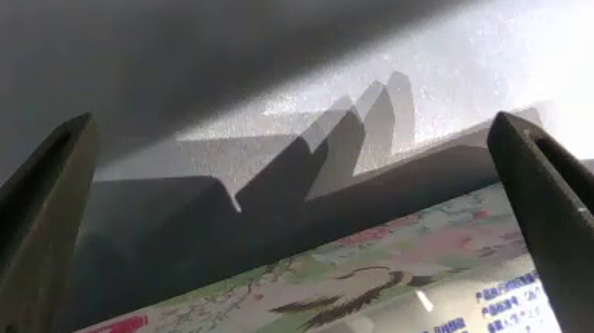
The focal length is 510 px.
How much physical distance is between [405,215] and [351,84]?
46 mm

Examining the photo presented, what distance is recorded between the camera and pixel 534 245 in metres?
0.112

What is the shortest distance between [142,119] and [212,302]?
0.054 m

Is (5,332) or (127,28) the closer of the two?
(5,332)

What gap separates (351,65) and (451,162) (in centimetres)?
4.8

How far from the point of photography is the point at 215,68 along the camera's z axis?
0.144 metres

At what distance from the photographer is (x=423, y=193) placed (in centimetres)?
17.0

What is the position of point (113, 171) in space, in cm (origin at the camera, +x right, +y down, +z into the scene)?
(-5.1, 0.2, 13.8)

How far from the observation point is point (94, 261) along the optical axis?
13.8cm

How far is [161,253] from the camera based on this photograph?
143 millimetres

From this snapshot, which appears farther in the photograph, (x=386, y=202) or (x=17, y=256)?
(x=386, y=202)

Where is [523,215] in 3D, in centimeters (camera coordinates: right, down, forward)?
(4.9, 1.1, 11.5)

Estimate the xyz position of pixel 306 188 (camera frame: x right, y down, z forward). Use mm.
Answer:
(3, 7, 157)

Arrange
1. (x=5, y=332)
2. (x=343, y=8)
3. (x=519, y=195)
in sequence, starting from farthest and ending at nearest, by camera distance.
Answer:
(x=343, y=8)
(x=519, y=195)
(x=5, y=332)

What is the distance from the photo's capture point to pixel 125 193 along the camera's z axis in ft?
0.457

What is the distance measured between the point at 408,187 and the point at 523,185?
5.5cm

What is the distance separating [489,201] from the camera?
161mm

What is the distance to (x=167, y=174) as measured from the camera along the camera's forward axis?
143 mm

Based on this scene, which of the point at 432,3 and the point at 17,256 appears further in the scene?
the point at 432,3

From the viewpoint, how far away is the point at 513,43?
175 mm

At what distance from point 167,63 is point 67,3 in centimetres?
3.1

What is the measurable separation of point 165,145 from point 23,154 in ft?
0.122

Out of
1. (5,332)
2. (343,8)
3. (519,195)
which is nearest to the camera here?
(5,332)
